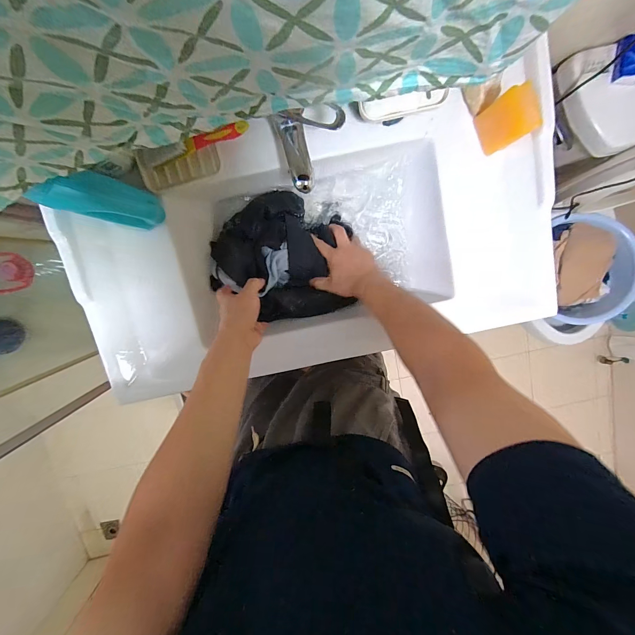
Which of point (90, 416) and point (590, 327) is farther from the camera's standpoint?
point (90, 416)

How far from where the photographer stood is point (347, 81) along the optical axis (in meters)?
0.232

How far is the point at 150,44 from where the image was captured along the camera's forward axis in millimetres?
171

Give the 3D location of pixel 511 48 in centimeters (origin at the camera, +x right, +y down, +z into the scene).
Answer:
(13.0, -18.0, 21.5)

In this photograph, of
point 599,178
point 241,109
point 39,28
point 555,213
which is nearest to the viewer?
point 39,28

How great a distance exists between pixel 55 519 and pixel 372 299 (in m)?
1.861

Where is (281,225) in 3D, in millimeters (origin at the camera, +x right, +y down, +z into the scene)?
(-68, -175, 613)

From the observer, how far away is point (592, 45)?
1.936 feet

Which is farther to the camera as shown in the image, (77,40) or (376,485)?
(376,485)

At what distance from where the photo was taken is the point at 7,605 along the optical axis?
1288 millimetres

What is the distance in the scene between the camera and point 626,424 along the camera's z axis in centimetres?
147.9

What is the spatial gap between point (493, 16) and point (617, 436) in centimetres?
205.2

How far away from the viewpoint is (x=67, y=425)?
1481 millimetres

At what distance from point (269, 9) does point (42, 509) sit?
201.1 centimetres

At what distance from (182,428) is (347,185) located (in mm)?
525

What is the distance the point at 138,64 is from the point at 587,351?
196.7 cm

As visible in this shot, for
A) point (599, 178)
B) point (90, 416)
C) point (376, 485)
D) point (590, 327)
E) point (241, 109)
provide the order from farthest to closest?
point (90, 416), point (590, 327), point (599, 178), point (376, 485), point (241, 109)

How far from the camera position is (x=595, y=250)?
0.966m

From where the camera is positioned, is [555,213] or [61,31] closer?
[61,31]

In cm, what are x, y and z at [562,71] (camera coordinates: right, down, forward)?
(47.7, -47.9, 62.6)

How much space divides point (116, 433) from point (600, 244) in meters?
2.194

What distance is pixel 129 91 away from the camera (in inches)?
8.17

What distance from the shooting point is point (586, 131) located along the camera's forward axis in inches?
26.14
